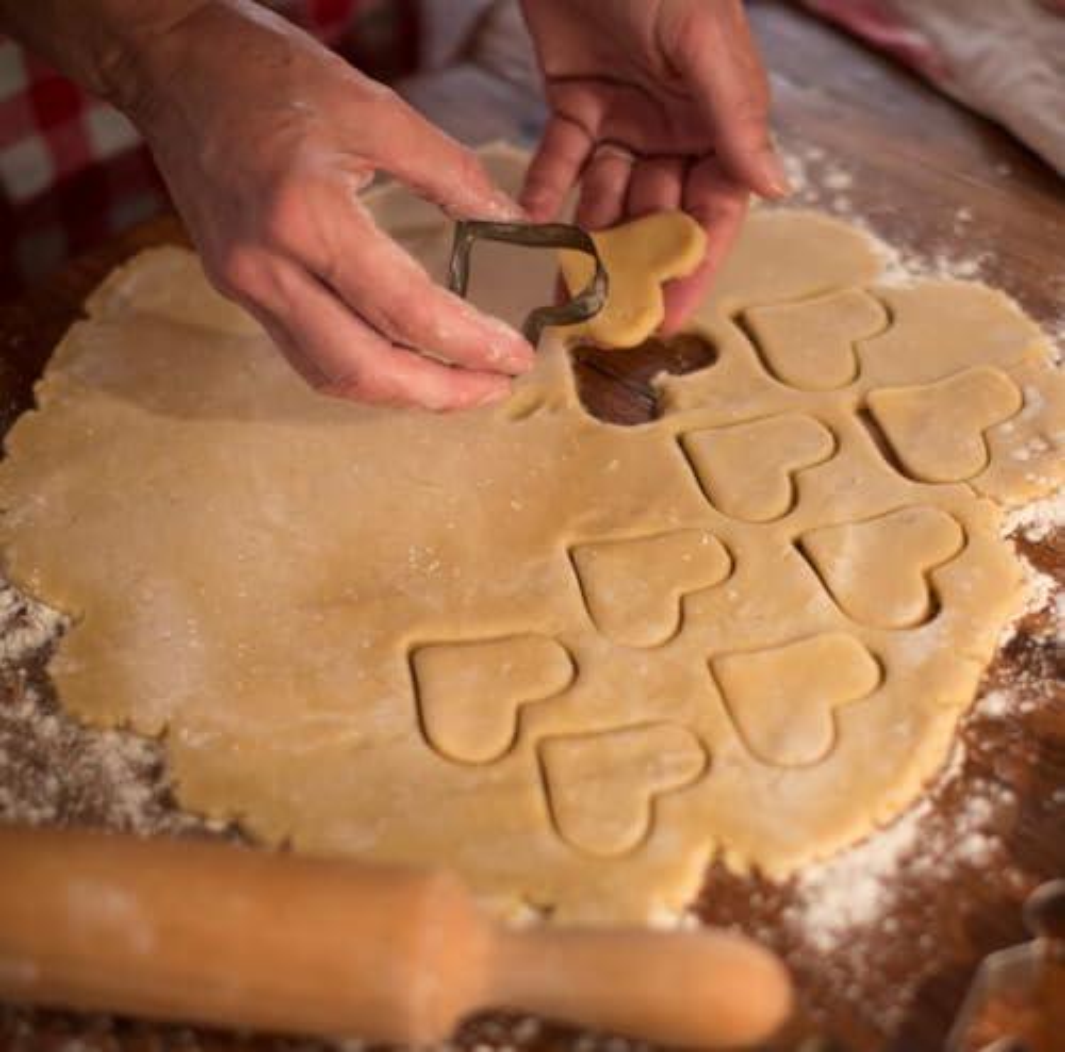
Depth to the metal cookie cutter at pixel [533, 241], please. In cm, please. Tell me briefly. Roughly 66.3 cm.
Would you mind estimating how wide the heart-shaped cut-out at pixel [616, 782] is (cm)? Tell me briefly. I'd say 4.3 cm.
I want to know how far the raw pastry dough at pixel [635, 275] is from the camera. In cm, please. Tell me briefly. Looks like 71.4 cm.
